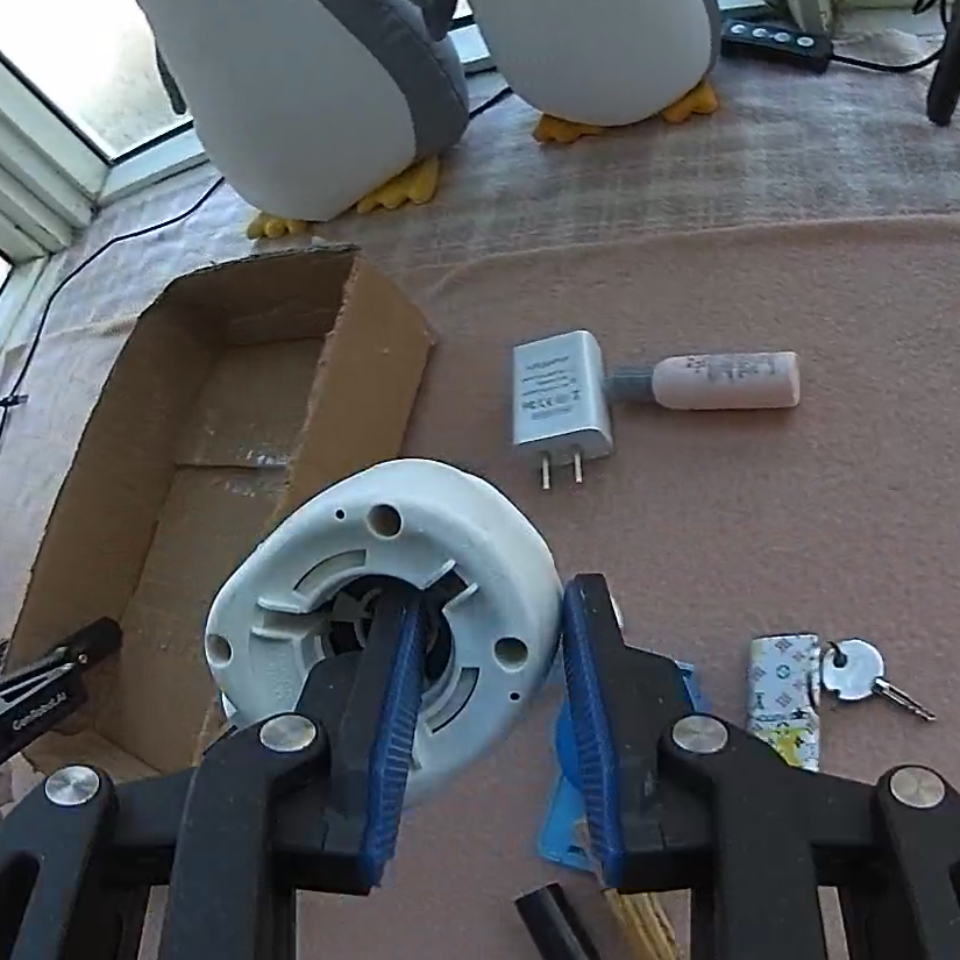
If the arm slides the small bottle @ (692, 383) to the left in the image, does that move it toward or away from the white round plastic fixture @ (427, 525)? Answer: toward
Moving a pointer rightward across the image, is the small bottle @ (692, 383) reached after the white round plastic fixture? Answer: yes
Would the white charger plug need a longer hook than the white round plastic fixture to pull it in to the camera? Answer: yes
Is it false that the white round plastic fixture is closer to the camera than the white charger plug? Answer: no
